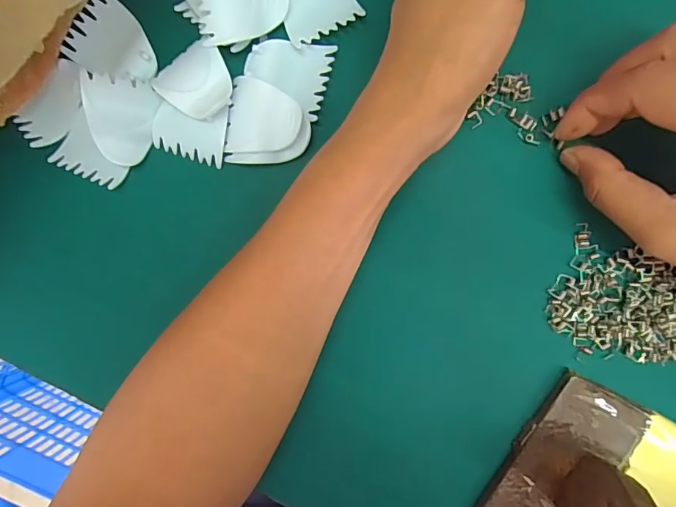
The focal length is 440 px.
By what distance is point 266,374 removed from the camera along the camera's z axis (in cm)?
19.5

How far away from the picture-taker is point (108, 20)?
0.239 m

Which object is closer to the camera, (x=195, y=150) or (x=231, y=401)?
(x=231, y=401)

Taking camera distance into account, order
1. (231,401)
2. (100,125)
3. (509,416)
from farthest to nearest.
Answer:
1. (509,416)
2. (100,125)
3. (231,401)

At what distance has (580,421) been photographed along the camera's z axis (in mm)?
236

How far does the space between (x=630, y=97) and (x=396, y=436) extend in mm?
206

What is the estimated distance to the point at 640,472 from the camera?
0.758ft

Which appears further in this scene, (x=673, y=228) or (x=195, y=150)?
(x=195, y=150)

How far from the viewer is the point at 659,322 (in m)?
0.236

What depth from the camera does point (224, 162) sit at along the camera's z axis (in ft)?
0.793

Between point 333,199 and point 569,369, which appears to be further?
point 569,369

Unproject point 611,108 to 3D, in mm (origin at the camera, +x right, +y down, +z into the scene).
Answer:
(118, -63, 200)

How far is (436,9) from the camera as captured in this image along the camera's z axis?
0.175 metres

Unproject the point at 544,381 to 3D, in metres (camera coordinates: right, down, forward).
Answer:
(0.115, 0.072, 0.246)

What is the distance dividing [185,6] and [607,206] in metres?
0.234

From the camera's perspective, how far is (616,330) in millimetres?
239

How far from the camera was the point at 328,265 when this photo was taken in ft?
0.667

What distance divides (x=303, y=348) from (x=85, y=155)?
0.161 m

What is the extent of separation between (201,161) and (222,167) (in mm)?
12

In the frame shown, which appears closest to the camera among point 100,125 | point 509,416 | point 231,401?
point 231,401

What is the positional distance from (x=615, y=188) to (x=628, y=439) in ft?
0.437

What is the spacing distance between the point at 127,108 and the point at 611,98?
0.229m

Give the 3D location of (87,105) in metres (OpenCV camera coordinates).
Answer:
(-0.125, -0.074, 0.218)
